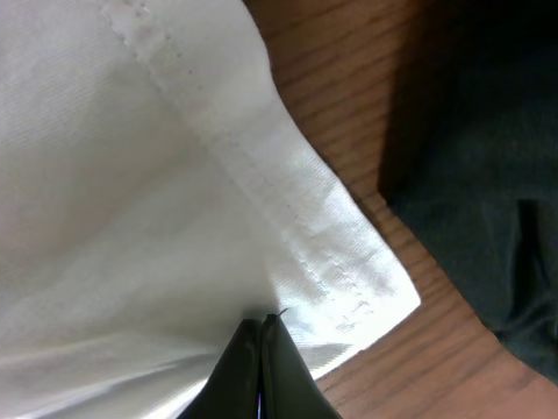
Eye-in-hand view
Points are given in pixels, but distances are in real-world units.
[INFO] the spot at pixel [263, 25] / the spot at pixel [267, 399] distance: 7.0 cm.
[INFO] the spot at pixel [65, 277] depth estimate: 8.0 cm.
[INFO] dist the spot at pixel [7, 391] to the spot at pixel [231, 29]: 9.5 cm.
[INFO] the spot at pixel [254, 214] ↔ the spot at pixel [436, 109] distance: 5.4 cm.
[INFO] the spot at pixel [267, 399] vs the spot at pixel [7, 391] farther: The spot at pixel [7, 391].
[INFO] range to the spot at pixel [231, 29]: 7.5 cm.
